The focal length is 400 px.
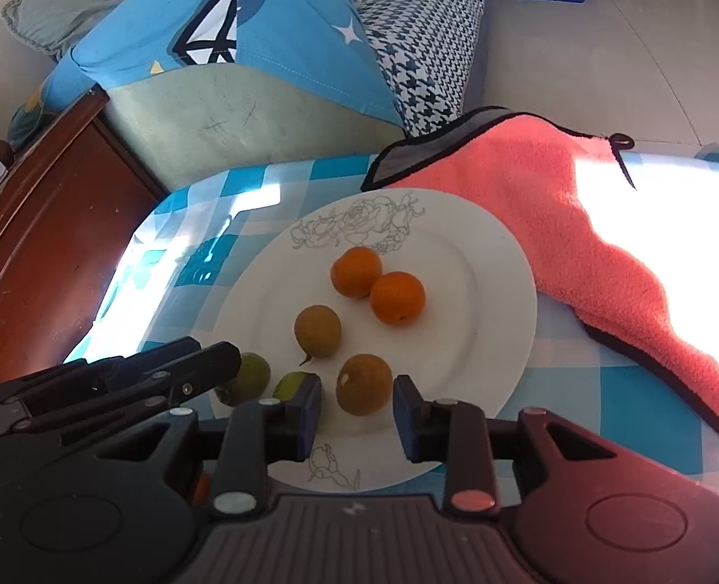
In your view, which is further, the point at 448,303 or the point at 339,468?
the point at 448,303

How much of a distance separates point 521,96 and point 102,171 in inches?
35.81

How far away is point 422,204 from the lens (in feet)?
0.870

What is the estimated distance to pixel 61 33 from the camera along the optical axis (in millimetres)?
437

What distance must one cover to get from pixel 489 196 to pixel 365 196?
9.1 centimetres

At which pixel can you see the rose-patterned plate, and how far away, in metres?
(494, 305), 0.203 metres

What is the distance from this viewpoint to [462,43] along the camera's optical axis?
629mm

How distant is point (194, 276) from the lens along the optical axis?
34.0 centimetres

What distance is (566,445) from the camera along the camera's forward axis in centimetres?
7.4

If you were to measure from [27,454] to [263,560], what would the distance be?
0.103 meters

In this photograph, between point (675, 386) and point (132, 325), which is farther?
point (132, 325)

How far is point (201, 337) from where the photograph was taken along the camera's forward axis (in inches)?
11.43

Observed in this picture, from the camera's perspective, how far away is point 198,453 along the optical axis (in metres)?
0.084

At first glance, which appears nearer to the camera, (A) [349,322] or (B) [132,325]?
(A) [349,322]

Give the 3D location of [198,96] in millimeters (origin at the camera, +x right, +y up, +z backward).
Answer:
(-157, 191, -338)

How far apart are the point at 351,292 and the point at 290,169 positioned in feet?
0.621

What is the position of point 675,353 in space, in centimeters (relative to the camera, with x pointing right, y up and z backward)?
(14.3, -2.8, -14.0)

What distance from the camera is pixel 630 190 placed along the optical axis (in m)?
0.190
